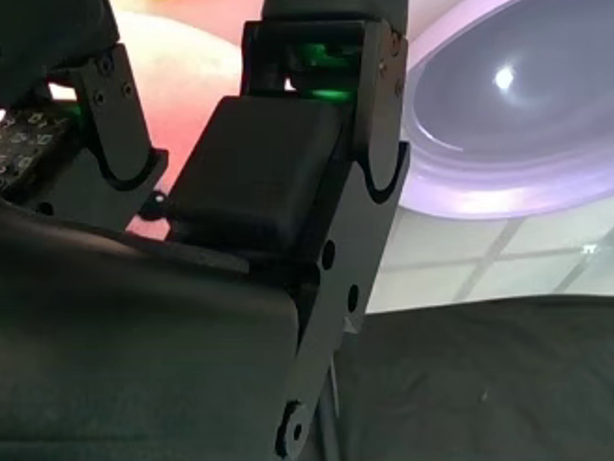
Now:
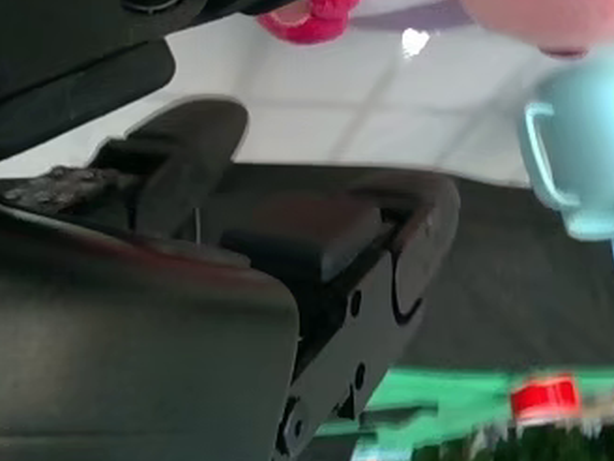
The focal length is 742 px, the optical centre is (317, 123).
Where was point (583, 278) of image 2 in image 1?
out of view
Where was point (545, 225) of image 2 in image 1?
out of view
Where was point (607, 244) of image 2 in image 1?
out of view
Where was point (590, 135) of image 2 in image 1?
out of view
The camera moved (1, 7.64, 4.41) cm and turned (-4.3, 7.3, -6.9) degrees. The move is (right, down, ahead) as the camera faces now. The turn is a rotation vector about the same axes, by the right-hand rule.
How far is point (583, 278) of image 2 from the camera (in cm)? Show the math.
In image 1: out of view, so can't triangulate
Depth by eye: about 107.8 cm
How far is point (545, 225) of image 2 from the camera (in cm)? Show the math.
In image 1: out of view, so can't triangulate
Depth by eye: about 108.9 cm
